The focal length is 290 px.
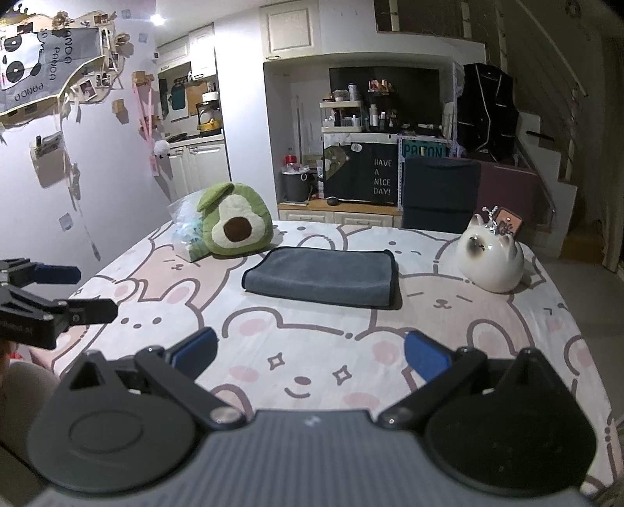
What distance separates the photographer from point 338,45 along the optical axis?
5.371 ft

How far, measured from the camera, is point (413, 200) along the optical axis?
1.302m

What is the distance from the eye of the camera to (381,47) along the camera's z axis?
5.151 ft

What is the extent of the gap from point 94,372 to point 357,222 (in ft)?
7.797

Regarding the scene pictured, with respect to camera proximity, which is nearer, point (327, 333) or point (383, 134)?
point (327, 333)

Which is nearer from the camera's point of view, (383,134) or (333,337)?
(333,337)

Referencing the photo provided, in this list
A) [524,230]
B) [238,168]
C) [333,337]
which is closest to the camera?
[333,337]

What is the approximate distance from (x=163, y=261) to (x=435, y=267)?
69.1cm

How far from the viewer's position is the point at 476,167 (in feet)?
3.770

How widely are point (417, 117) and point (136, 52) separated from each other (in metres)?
2.144

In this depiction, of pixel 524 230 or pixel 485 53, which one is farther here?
pixel 524 230

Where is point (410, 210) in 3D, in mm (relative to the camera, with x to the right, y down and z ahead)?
(480, -271, 1336)

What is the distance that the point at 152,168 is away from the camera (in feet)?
3.906

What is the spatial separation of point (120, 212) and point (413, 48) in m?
2.050

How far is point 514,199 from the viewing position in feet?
5.360

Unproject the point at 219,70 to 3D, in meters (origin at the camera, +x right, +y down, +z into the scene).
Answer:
(-0.780, -1.657, 1.958)

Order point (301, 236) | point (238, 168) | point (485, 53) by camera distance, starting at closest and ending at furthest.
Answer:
point (301, 236) → point (485, 53) → point (238, 168)

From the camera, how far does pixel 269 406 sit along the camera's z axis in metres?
0.353

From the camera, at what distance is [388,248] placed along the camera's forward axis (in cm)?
70.1

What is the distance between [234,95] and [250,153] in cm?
54.3

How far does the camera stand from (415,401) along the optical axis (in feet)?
0.201

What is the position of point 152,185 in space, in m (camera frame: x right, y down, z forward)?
(-0.766, -0.388, 1.213)

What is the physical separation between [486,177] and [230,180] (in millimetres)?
2116
